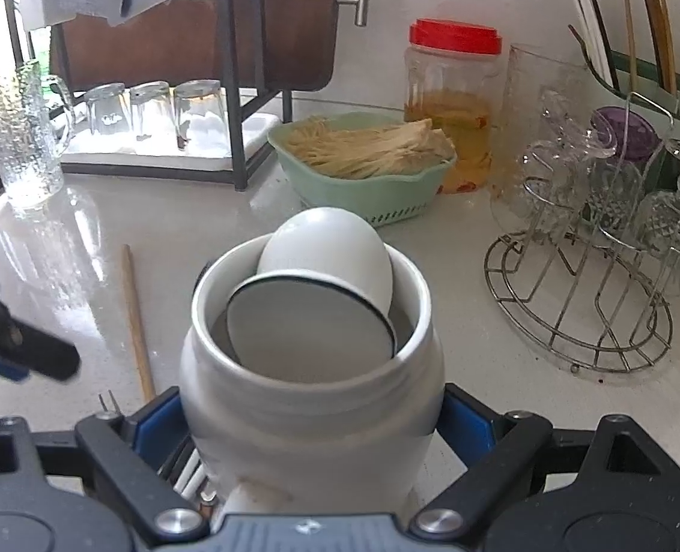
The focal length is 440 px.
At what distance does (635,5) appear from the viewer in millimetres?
328

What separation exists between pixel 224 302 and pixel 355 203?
22.6 centimetres

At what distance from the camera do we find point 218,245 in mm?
349

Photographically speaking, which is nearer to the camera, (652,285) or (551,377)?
(551,377)

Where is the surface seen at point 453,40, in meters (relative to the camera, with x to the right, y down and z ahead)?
(0.105, -0.212, 0.350)

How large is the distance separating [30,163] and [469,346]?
0.466m

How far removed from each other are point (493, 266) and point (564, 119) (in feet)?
0.420

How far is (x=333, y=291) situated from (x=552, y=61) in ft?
1.288

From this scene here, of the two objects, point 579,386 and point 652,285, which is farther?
point 652,285

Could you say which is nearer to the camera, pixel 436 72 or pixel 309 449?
pixel 309 449

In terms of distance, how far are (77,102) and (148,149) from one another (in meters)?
0.151

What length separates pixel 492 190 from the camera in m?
0.434

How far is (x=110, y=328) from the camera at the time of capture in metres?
0.271

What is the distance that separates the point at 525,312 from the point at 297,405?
24.4 centimetres

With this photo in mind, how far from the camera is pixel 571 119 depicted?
0.265m

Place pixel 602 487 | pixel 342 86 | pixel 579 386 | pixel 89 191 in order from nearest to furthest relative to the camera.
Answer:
1. pixel 602 487
2. pixel 579 386
3. pixel 89 191
4. pixel 342 86

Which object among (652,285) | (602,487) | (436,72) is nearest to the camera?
(602,487)

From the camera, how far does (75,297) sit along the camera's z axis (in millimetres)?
293

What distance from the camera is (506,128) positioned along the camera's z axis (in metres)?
0.403

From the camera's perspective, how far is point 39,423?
0.678ft

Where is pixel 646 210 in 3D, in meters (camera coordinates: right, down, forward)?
(0.236, -0.051, 0.279)

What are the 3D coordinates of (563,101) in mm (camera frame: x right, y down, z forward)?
(201, -155, 338)

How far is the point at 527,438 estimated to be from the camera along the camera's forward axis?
79mm
